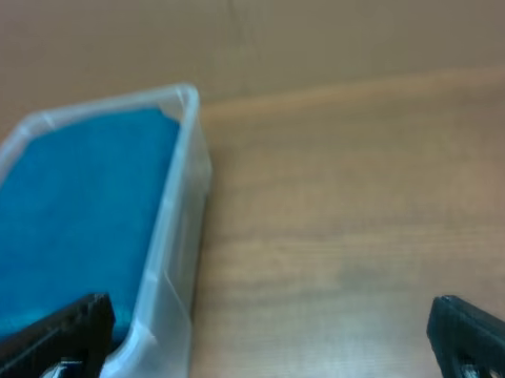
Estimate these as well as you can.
how far left or right do the fingers have to go to be in line with the blue cloth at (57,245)
=> left: 8.4 inches
How far should I advance the hand so its fingertips are level with the blue cloth?
=> about 8.2 inches
